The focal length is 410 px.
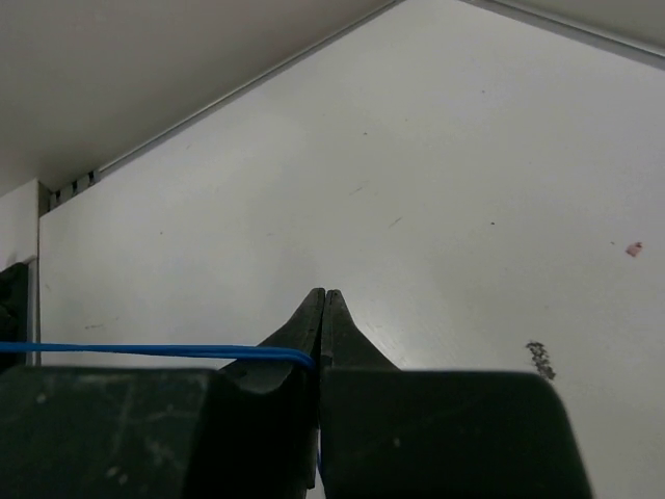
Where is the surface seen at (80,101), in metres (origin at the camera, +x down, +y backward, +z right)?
(-0.218, -0.605, -0.392)

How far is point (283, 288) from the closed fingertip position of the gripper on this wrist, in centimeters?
24.3

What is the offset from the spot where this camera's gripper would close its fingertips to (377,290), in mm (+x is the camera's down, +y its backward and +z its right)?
(19, -206, 37)

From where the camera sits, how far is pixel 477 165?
0.406 m

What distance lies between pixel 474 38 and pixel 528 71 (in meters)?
0.108

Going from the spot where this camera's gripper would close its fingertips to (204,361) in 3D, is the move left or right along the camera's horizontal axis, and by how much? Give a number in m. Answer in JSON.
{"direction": "left", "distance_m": 0.118}

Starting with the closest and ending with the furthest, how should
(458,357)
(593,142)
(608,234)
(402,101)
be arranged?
1. (458,357)
2. (608,234)
3. (593,142)
4. (402,101)

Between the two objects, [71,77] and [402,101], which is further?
[71,77]

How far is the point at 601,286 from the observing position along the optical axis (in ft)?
0.991

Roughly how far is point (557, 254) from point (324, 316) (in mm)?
279

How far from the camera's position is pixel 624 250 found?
0.313 m

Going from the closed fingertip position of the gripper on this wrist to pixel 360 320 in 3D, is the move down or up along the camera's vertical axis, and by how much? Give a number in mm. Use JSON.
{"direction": "down", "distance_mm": 43}

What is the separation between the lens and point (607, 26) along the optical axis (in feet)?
1.590

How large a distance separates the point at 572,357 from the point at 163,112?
66.7cm

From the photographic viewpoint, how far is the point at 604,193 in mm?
347

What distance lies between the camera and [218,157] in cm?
54.5

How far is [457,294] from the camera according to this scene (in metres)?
0.332

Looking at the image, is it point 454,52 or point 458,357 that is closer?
point 458,357

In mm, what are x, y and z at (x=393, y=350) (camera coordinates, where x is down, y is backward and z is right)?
(82, -320, 40)

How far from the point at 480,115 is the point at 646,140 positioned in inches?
6.14

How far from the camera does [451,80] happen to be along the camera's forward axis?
500mm

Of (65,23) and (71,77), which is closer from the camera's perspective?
(65,23)

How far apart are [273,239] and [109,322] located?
193 mm

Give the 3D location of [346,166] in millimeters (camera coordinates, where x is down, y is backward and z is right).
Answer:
(-90, -461, 5)

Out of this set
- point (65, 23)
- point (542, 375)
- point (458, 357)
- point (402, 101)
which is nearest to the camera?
point (542, 375)

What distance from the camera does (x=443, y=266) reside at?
13.80 inches

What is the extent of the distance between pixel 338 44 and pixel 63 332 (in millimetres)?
542
